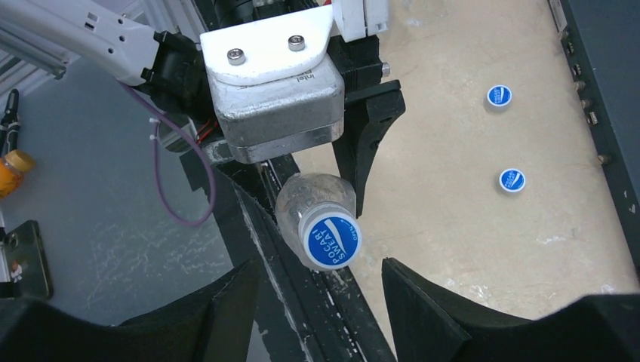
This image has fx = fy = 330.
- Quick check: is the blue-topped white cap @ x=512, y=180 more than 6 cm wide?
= No.
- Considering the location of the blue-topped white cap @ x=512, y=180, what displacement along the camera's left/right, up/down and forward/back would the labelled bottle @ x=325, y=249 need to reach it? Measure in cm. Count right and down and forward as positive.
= [22.4, -3.7, 22.7]
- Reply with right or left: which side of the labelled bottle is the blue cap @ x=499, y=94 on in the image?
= right
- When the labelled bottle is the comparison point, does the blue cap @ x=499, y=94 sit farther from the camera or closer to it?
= farther
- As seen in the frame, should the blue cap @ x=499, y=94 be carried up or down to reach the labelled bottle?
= down
